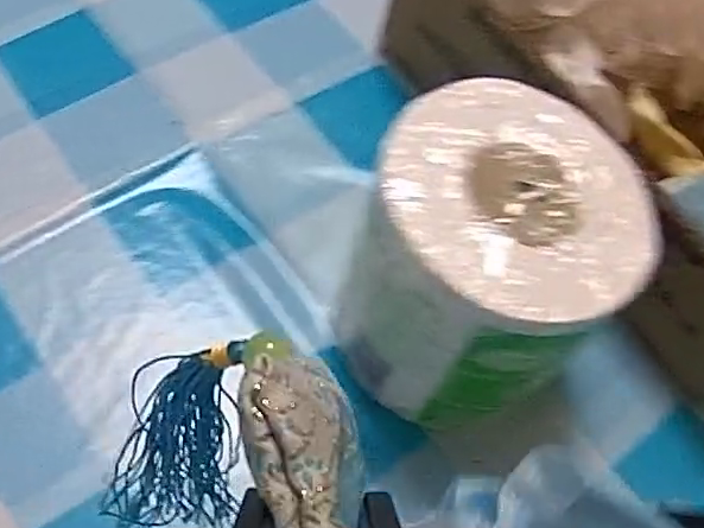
Horizontally, relative to the cardboard box seen at 696,315, is the toilet paper roll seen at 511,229 left or right in the picture?
[1] right [2] left
[2] left

Quick check: is the toilet paper roll too wide for fingers that open to 5 cm?
[1] No [2] Yes
[2] Yes

With respect to the toilet paper roll, does the cardboard box seen at 696,315 appear down or up in the frame?
[1] up [2] down
[2] down

